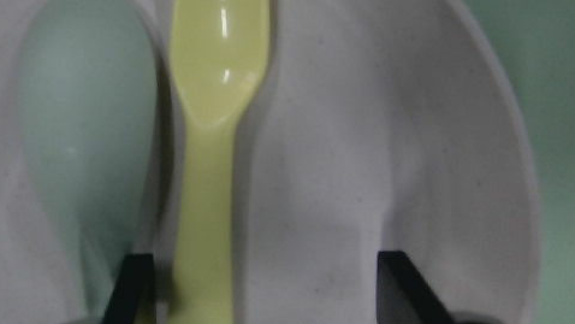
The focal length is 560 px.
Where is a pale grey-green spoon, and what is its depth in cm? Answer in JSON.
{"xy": [88, 115], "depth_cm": 13.9}
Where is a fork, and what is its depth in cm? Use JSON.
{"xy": [218, 102], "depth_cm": 14.2}
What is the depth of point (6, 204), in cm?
15.5
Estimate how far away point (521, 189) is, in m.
0.132
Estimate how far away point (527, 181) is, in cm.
13.0
